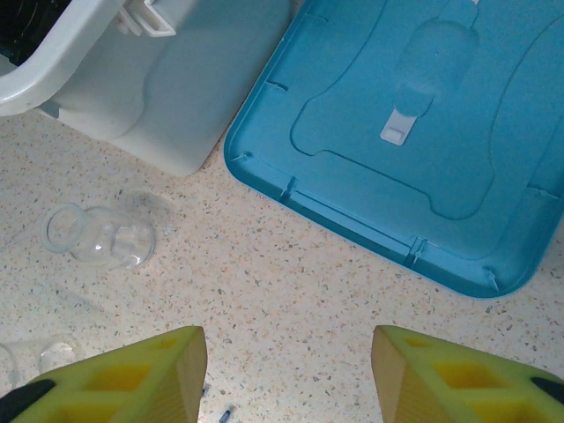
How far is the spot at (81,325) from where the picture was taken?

293 mm

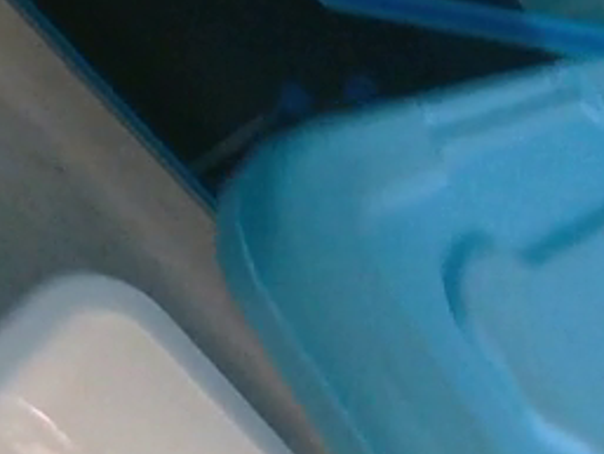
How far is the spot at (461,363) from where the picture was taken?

199 mm

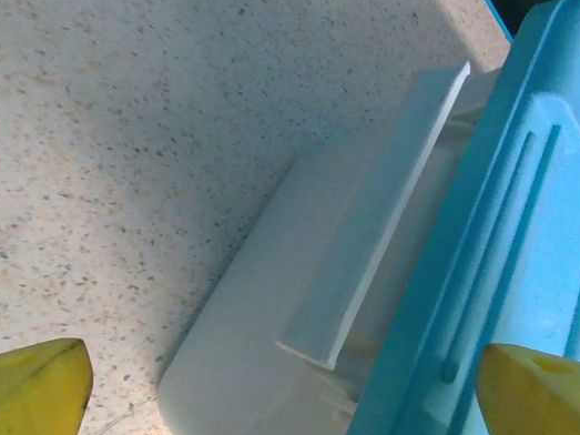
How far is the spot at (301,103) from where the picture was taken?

297 mm

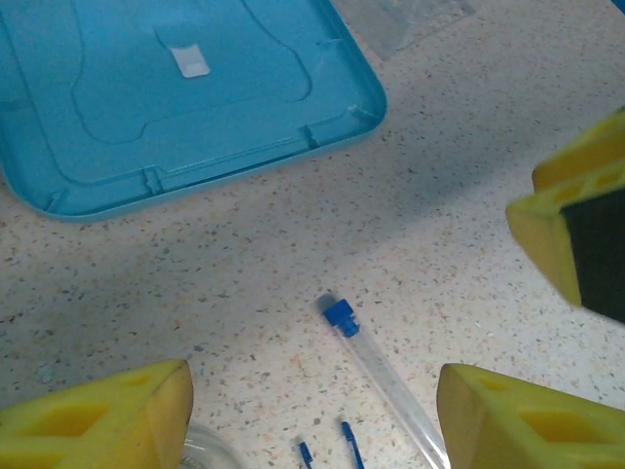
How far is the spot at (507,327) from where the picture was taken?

264 mm

